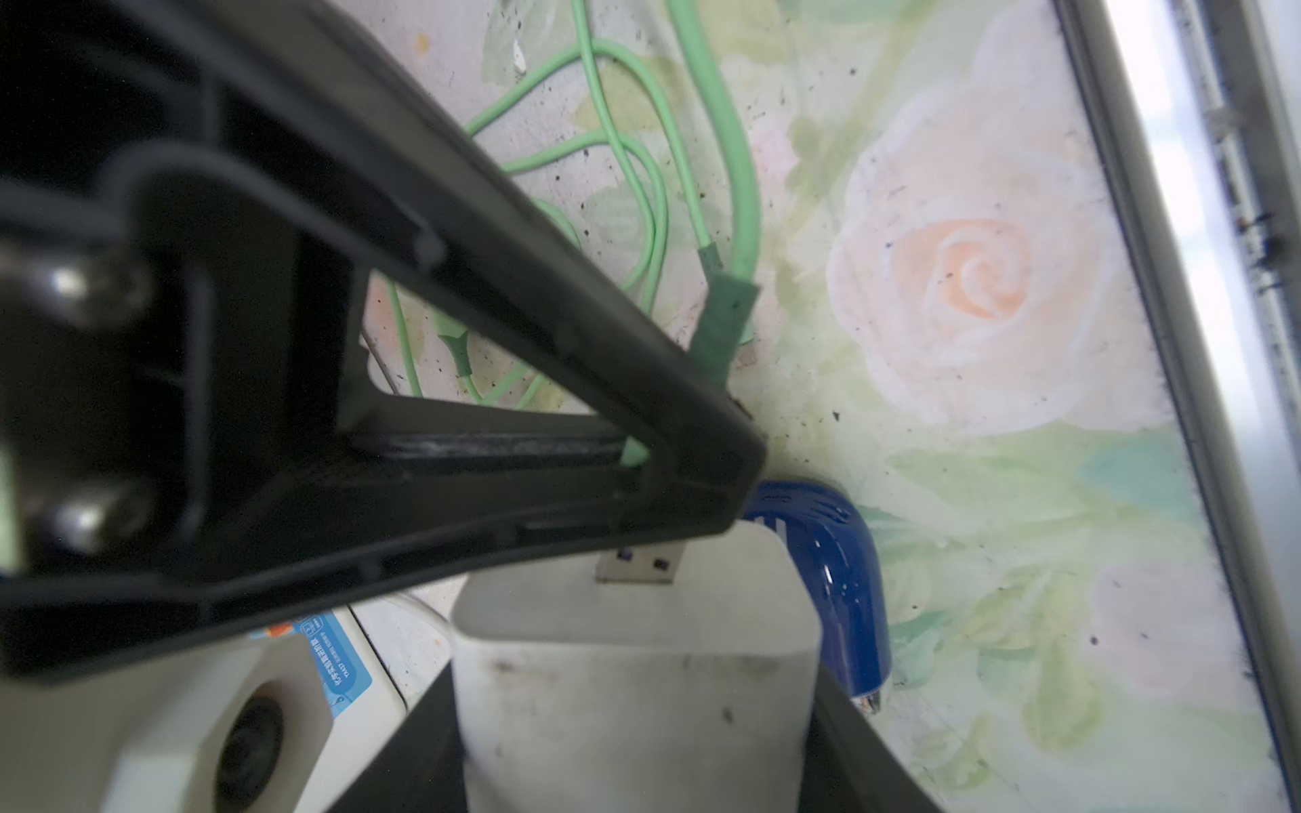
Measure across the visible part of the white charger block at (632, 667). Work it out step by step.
Physical span ≈ 5.2 cm
Opposite edges: (452, 667), (817, 667)
Apparent span = 817 - 452 = 365 px
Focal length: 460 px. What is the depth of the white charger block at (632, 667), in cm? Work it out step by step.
Depth = focal length · physical span / apparent span = 460 · 5.2 / 365 = 6.6 cm
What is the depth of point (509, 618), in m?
0.07
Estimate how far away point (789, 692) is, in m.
0.07
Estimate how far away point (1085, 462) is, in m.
0.12
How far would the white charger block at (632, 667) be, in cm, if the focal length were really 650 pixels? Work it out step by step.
Depth = focal length · physical span / apparent span = 650 · 5.2 / 365 = 9.3 cm
